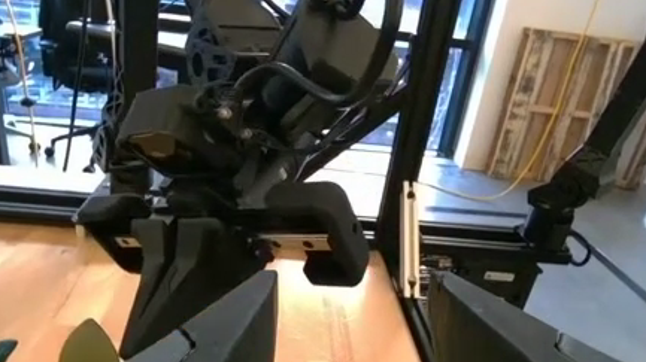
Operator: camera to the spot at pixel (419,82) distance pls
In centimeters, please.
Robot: 60.6 cm
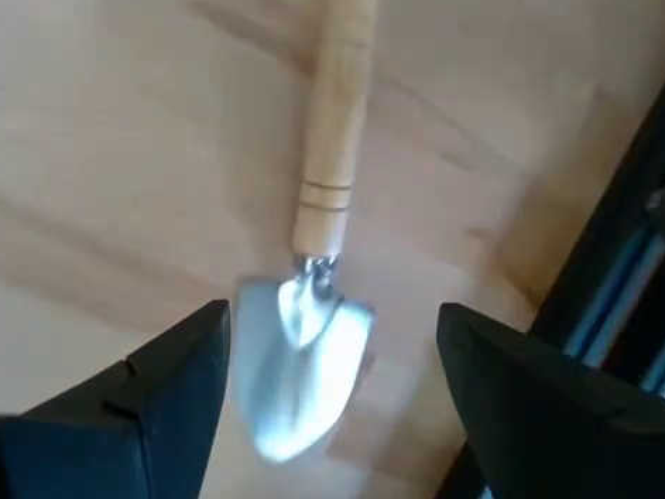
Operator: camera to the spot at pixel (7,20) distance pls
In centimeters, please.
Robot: 10.8 cm
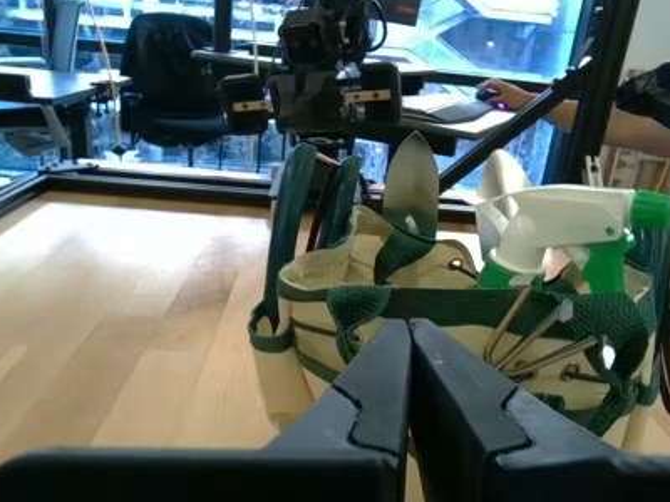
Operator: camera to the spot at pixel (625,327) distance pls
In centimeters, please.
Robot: 20.2 cm
